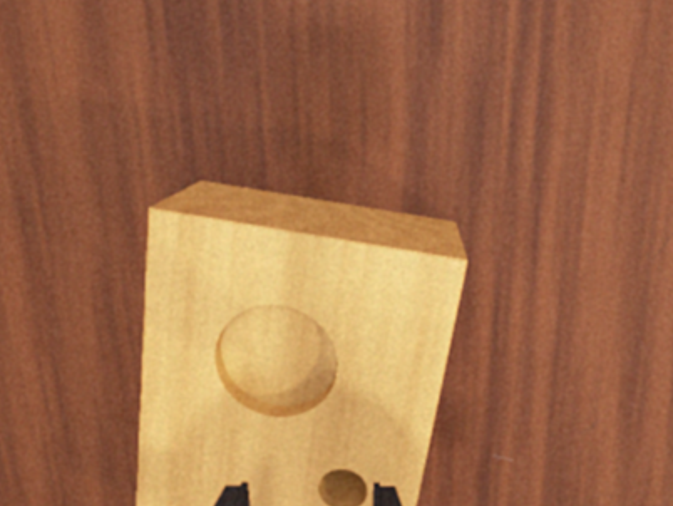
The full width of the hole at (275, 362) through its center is 34 millimetres.
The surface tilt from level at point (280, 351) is 0°.
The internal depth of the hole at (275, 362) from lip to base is 6 millimetres.
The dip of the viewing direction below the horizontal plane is 71°.
